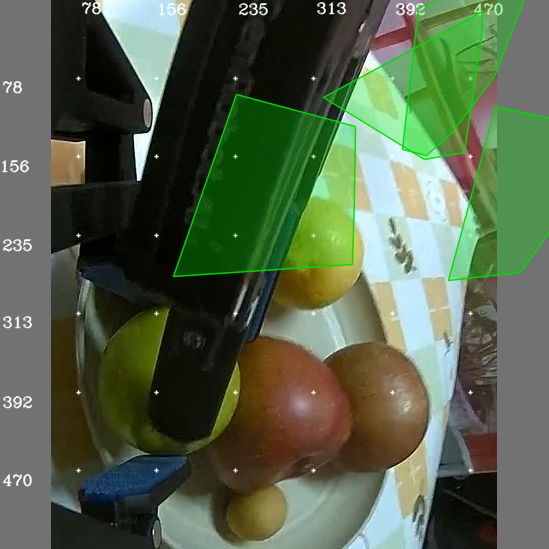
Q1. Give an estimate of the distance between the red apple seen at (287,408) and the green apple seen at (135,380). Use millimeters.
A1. 66

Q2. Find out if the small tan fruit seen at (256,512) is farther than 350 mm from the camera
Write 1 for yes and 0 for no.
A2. 0

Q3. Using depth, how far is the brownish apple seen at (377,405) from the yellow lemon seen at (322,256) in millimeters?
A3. 72

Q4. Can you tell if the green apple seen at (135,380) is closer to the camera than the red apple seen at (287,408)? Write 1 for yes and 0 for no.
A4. 1

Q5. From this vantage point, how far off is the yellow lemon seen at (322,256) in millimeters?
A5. 229

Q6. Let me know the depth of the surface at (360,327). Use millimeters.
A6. 298

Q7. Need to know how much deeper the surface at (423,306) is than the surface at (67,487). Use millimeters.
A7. 245

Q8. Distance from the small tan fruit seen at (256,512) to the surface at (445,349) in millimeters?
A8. 283

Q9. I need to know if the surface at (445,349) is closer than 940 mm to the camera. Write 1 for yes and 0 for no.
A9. 1

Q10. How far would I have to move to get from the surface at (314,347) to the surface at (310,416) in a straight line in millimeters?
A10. 99

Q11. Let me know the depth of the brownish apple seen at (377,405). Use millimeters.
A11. 226

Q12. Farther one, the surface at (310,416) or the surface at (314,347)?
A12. surface at (314,347)

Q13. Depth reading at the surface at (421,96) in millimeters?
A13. 870

